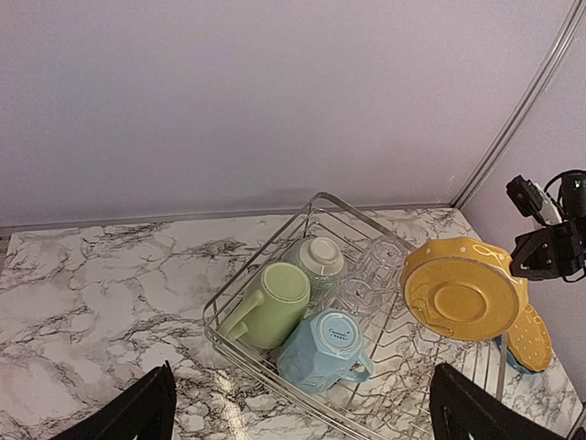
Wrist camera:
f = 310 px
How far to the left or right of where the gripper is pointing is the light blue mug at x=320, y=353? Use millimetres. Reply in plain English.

The TCP must translate sideways to align with the light blue mug at x=320, y=353, by 21 millimeters to the right.

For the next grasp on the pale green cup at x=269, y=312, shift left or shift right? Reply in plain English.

To bring the tool in line with the pale green cup at x=269, y=312, nudge it left.

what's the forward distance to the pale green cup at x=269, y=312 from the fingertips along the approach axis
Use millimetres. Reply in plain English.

The pale green cup at x=269, y=312 lies ahead of the gripper tips, along the gripper axis, by 198 millimeters.

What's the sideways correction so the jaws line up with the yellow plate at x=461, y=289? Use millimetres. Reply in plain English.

The lateral offset of the yellow plate at x=461, y=289 from the gripper fingertips is 214 millimeters to the right.

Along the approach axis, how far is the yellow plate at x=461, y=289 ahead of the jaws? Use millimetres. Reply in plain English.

Counting only the direction the gripper points, the yellow plate at x=461, y=289 is ahead of the jaw tips by 238 millimeters.

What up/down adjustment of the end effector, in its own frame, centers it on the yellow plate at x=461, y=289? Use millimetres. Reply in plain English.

The up/down offset of the yellow plate at x=461, y=289 from the tool axis, in the gripper's frame, is 142 millimeters down.

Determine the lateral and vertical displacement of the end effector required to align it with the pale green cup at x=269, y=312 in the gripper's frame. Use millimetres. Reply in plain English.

The alignment correction needed for the pale green cup at x=269, y=312 in the gripper's frame is 34 millimeters to the left and 136 millimeters down.

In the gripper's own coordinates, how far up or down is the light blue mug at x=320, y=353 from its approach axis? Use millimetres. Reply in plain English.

The gripper's vertical error to the light blue mug at x=320, y=353, expressed in its own frame, is 149 millimeters down.

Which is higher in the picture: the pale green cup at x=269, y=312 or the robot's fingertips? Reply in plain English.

The pale green cup at x=269, y=312 is higher in the picture.

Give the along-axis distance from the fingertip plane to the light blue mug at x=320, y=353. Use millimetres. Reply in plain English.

Projected onto the approach axis, the distance from the fingertips to the light blue mug at x=320, y=353 comes to 149 millimeters.

